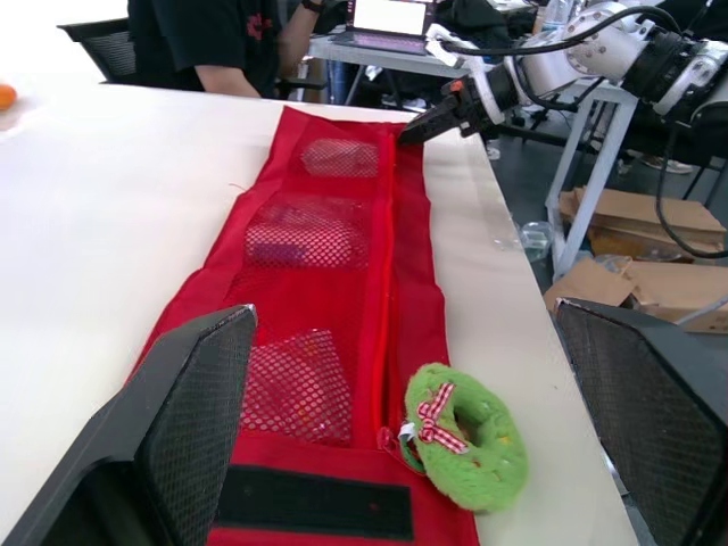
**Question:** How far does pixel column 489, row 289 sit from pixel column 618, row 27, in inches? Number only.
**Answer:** 9.8

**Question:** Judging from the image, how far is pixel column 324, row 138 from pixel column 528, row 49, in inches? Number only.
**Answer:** 8.5

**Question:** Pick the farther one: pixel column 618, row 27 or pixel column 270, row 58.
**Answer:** pixel column 270, row 58

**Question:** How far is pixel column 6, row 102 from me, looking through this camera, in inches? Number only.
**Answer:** 22.6

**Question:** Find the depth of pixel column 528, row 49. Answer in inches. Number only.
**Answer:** 15.7

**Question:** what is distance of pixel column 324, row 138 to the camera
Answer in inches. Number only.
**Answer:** 18.9

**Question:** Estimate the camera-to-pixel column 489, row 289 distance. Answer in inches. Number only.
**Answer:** 13.8

